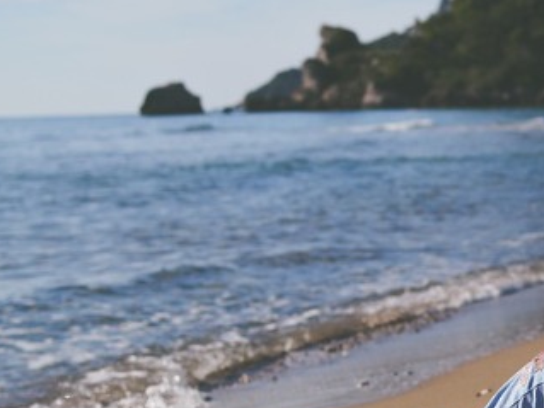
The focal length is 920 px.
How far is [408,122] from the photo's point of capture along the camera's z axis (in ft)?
193

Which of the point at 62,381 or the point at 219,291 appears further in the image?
the point at 219,291

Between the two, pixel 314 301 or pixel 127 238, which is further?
pixel 127 238

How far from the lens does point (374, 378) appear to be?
6.43 metres

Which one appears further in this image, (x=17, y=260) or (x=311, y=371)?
(x=17, y=260)

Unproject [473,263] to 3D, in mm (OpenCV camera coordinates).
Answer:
(2337, 699, 10529)

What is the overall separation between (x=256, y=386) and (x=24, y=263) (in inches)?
265

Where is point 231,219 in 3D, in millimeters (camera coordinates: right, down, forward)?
(-683, 261, 16253)

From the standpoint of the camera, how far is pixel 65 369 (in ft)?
23.9

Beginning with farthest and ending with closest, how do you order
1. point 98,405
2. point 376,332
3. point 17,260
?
point 17,260 > point 376,332 > point 98,405

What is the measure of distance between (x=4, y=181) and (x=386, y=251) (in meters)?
20.9

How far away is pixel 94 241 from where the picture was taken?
47.2 ft

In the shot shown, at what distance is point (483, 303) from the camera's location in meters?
8.57

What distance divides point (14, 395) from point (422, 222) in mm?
8442

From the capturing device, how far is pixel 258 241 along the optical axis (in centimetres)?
1310

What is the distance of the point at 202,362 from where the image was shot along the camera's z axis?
7.24 m

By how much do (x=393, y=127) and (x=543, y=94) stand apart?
22.8 m

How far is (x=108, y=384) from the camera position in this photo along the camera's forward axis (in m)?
6.80

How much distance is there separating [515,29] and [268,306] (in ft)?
234

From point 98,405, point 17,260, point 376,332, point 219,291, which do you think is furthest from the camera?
point 17,260

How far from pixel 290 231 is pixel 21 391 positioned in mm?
7517

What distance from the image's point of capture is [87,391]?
6708 millimetres

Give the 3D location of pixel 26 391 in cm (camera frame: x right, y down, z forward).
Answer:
(-169, 131, 681)
